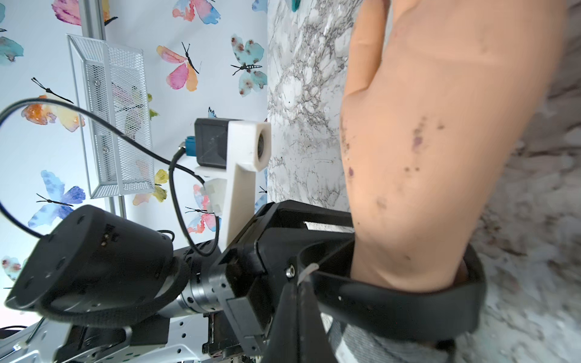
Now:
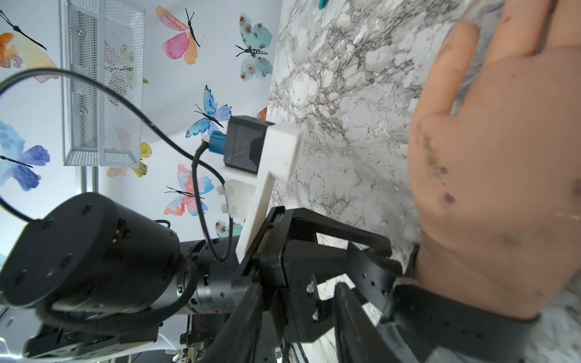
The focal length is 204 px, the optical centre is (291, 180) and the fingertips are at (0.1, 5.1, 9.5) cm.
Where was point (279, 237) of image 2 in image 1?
[260, 227]
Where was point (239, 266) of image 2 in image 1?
[219, 257]
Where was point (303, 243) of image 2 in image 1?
[282, 230]
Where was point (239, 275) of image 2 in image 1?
[216, 264]
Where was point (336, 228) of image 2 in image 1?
[320, 214]
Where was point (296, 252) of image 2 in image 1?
[272, 238]
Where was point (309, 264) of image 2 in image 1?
[285, 248]
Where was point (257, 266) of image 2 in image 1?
[236, 256]
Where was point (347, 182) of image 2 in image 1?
[335, 172]
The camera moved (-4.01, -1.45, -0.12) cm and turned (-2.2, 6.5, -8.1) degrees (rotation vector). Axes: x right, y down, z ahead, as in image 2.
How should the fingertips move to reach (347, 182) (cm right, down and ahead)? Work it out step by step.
Match in image 1: (335, 172)
Lens distortion: small
With the camera's turn undone = (335, 172) rotated by (2.2, -6.5, 8.1) degrees = (313, 169)
Parallax in x = 313 - 347 = -34 px
Pixels from centre = 313 - 291 = 22 px
Depth = (focal length × move right - pixels from centre × move ahead) / parallax = (204 × (-4.01) - 22 × (-0.12)) / (-34) = (-818.04 - (-2.64)) / (-34) = -815.4 / (-34) = 24.0 cm
Right of the camera = (x - centre x) × depth / focal length = (347 - 291) × 24.0 / 204 = 6.6 cm
Down from the camera = (y - centre y) × depth / focal length = (182 - 180) × 24.0 / 204 = 0.2 cm
Offset = (right, down, depth) - fingertips = (6.6, 0.2, 24.0) - (0.1, 5.1, 9.5) = (6.5, -4.9, 14.5) cm
Is that point where the fingertips would close? no
